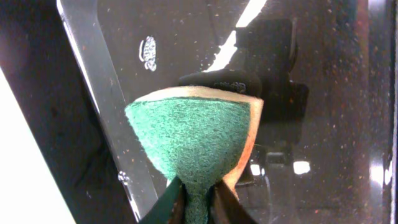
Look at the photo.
- the glossy black tray near (323, 93) left/right from fingers (inches; positive means right): +2.5
- the green sponge near (193, 143) from gripper fingertips (inches): 1.1
- TCP to the glossy black tray near (323, 93) along tool axis (inches): 1.0
